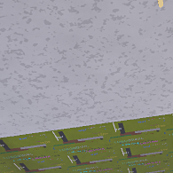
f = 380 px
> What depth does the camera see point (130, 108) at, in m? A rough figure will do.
0.64 m.
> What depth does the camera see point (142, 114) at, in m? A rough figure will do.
0.66 m.
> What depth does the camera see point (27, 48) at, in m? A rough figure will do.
0.51 m.
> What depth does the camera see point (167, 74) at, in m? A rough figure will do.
0.56 m.
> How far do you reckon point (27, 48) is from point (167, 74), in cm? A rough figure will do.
20 cm.
